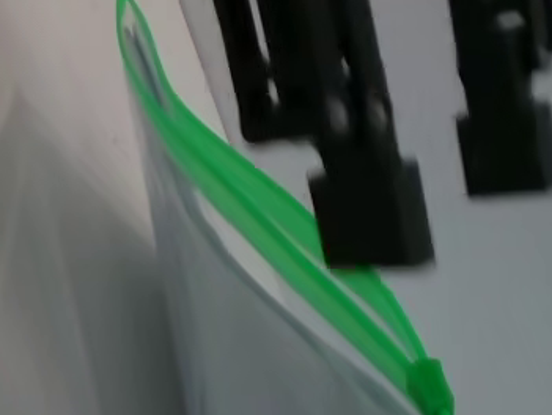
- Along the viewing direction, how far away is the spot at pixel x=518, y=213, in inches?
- The spot at pixel x=518, y=213 is at a depth of 18.1 in.
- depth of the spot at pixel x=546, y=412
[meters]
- From where the picture was taken, the spot at pixel x=546, y=412 is about 0.433 m away.
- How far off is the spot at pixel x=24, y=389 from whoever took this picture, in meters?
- The spot at pixel x=24, y=389 appears at a camera distance of 0.315 m.
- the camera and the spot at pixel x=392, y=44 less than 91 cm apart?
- yes
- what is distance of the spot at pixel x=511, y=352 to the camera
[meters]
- Seen from the camera, the spot at pixel x=511, y=352 lies at a depth of 0.448 m.
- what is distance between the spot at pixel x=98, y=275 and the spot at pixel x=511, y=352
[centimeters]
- The vector from the spot at pixel x=98, y=275 to the spot at pixel x=511, y=352 has a length of 20.0 cm.
